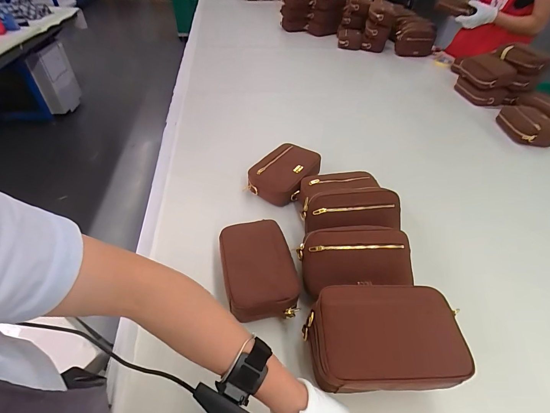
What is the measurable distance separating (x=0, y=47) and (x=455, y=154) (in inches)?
92.14

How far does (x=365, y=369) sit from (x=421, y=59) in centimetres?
151.1

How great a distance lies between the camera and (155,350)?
18.05 inches

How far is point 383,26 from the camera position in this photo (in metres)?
1.448

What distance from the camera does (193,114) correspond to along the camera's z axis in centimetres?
141.3

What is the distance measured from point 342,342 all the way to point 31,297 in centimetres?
32.6

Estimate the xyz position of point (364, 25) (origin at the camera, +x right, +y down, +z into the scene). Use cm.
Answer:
(49.6, -99.7, 157.4)

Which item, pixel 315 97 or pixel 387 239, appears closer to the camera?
pixel 387 239

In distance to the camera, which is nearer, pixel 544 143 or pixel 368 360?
pixel 368 360

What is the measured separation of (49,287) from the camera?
0.693 feet

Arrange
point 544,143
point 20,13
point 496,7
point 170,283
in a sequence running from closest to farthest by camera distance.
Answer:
point 170,283
point 544,143
point 496,7
point 20,13

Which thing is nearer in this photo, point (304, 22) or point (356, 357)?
point (356, 357)

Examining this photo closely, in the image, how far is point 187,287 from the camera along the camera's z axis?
321 millimetres

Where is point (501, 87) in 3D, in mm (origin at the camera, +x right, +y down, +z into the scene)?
(846, -445, 1066)

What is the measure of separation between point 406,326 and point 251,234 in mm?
307

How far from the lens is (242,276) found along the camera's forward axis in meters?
0.482

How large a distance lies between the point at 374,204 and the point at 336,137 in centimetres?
93.1

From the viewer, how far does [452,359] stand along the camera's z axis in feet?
1.179

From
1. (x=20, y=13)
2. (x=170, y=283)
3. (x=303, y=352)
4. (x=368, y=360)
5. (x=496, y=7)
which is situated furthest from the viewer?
(x=20, y=13)

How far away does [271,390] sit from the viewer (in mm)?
316

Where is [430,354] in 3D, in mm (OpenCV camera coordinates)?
(197, 187, 362)

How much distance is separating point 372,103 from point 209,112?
2.650 feet

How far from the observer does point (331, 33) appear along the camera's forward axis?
1.743m
